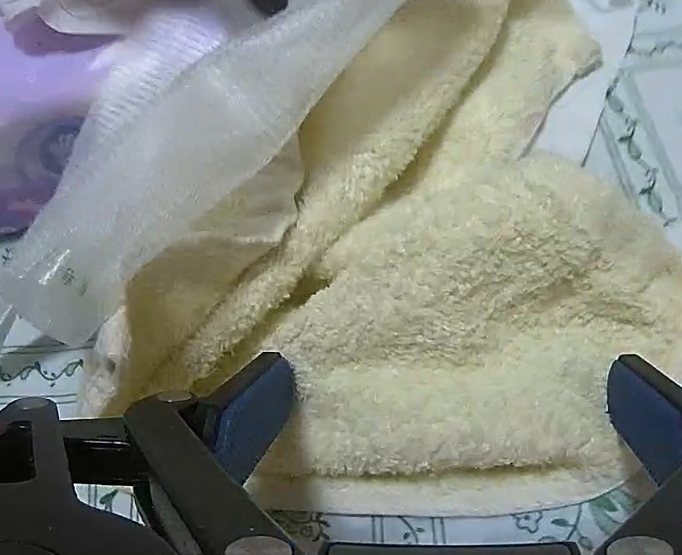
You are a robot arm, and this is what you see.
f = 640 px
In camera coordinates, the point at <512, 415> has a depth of 0.14m.
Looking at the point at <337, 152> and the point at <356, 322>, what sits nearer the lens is the point at <356, 322>.
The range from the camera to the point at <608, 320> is 0.14m.
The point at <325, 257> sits 0.15m from the camera.
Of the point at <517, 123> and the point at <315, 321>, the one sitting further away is the point at <517, 123>.
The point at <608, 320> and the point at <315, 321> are 0.07m apart.
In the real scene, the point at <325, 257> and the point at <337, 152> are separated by 0.03m, point to point.
